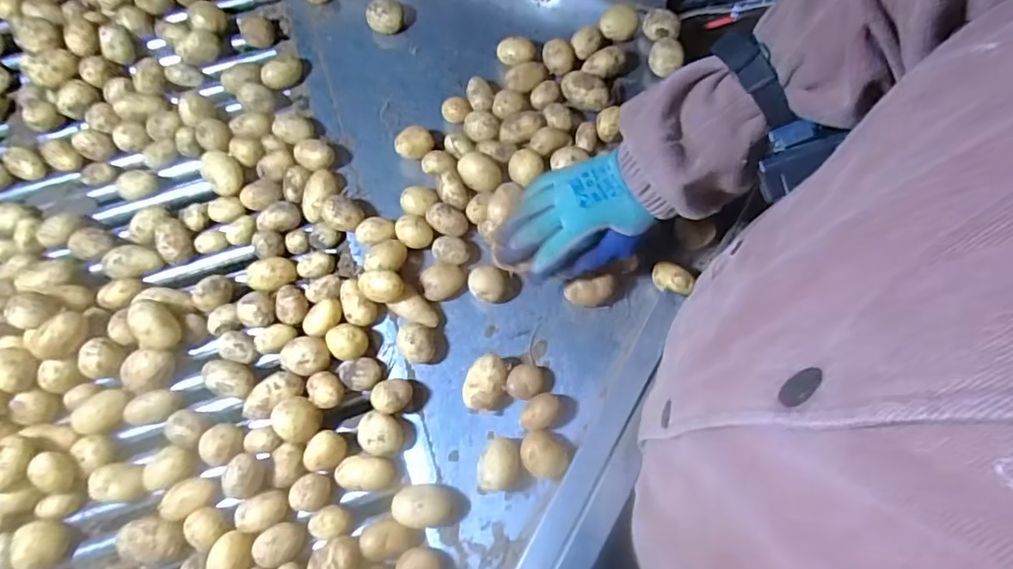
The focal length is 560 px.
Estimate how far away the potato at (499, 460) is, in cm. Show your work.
Edges: (499, 436), (499, 491)
True span ≈ 5.0 cm
Span in the image = 491 - 436 = 55 px
Distance from the camera = focal length · true span / span in the image = 560 · 5.0 / 55 = 50.9 cm
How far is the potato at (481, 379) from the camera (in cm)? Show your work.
Edges: (484, 354), (484, 412)
True span ≈ 5.4 cm
Span in the image = 412 - 354 = 58 px
Distance from the camera = focal length · true span / span in the image = 560 · 5.4 / 58 = 52.1 cm
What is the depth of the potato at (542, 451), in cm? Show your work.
Edges: (520, 454), (571, 454)
True span ≈ 4.7 cm
Span in the image = 571 - 520 = 51 px
Distance from the camera = focal length · true span / span in the image = 560 · 4.7 / 51 = 51.6 cm
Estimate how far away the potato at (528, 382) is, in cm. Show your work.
Edges: (506, 381), (546, 381)
True span ≈ 3.8 cm
Span in the image = 546 - 506 = 40 px
Distance from the camera = focal length · true span / span in the image = 560 · 3.8 / 40 = 53.2 cm
